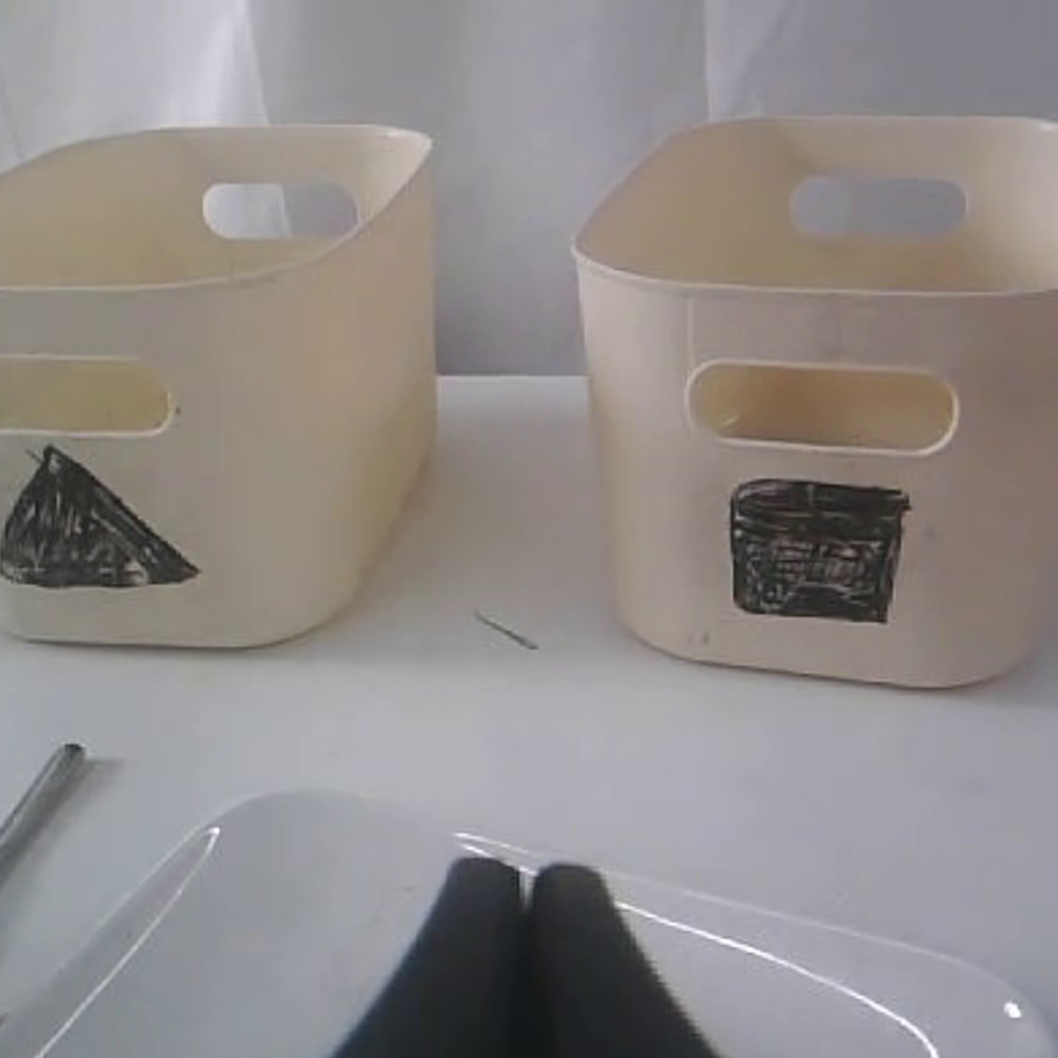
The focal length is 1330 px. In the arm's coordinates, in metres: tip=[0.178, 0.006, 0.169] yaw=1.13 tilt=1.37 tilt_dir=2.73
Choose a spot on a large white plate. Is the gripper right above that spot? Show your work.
Large white plate: pixel (236, 967)
Spot straight below the gripper: below the image
Error right in the image ≈ -0.087 m
Error up in the image ≈ 0.157 m
Image right, in the arm's axes = (cos(yaw), sin(yaw)) = (cos(1.13), sin(1.13)) = (0.427, 0.904)
Image up, in the arm's axes = (-sin(yaw), cos(yaw)) = (-0.904, 0.427)
Move = error right × image right + error up × image up = -0.087 × (0.427, 0.904) + 0.157 × (-0.904, 0.427) = (-0.179, -0.012) m
New position = tip + move = (0.178, 0.006) + (-0.179, -0.012) = (-0.001, -0.006) m
Length of the move = √((-0.179)² + (-0.012)²) = 0.179 m
Lined up (within 0.02 m)? 0.179 ≥ 0.02, so no
